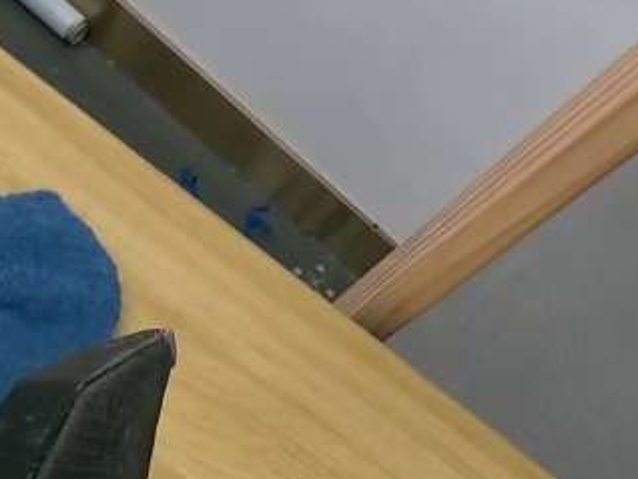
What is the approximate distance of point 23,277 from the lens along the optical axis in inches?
10.31

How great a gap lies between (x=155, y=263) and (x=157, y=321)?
0.024 metres

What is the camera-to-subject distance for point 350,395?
308 millimetres

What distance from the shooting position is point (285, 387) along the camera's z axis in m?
0.295

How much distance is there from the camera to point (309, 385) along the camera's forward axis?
301mm

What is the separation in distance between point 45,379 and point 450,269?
1.005 feet

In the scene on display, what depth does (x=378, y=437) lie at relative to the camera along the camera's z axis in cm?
30.4

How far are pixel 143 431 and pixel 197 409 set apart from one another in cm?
18.2

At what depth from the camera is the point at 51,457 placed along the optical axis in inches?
2.74

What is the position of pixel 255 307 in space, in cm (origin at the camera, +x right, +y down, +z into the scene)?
(-2.4, 2.7, 30.8)

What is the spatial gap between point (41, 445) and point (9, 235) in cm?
21.2

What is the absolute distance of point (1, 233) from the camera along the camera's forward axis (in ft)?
0.872

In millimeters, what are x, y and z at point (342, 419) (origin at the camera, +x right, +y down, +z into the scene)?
(9, 69, 300)

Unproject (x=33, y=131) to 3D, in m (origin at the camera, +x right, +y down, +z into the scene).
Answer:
(-0.104, -0.040, 0.297)

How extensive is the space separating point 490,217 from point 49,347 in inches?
7.67

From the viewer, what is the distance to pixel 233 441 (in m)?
0.272

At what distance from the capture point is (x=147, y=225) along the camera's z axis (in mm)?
300
